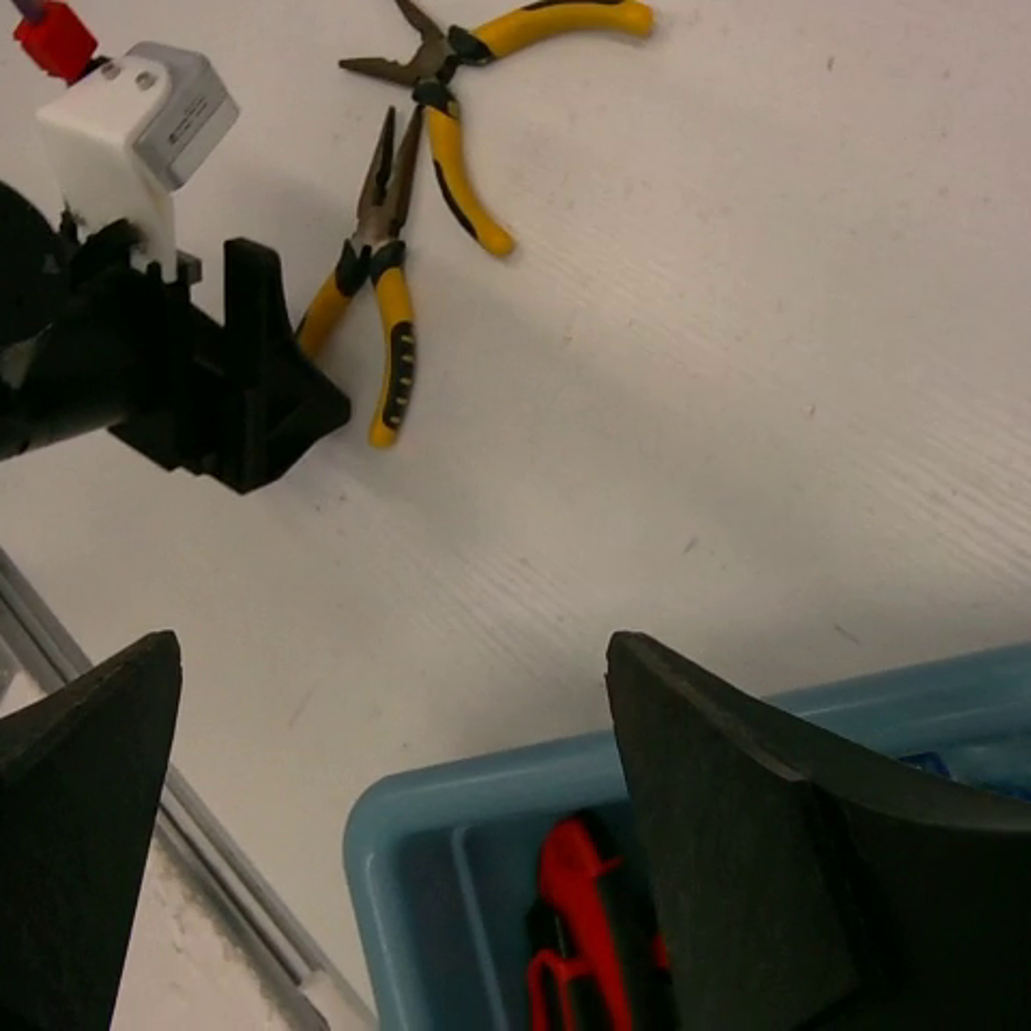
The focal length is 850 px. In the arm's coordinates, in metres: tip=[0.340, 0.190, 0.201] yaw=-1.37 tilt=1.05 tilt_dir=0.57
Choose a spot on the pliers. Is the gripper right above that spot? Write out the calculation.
Pliers: at (394, 325)
Going straight down, the gripper lands at: (682, 624)
Gap right in the picture ≈ -0.119 m
Gap up in the picture ≈ 0.137 m
Picture right, in the arm's axes = (cos(yaw), sin(yaw)) = (cos(-1.37), sin(-1.37)) = (0.199, -0.980)
Picture up, in the arm's axes = (-sin(yaw), cos(yaw)) = (0.980, 0.199)
Move = gap right × picture right + gap up × picture up = -0.119 × (0.199, -0.980) + 0.137 × (0.980, 0.199) = (0.111, 0.144) m
Target = tip + move = (0.340, 0.190) + (0.111, 0.144) = (0.451, 0.334) m
Length of the move = √(0.111² + 0.144²) = 0.182 m
Lined up (within 0.02 m)? 0.182 ≥ 0.02, so no
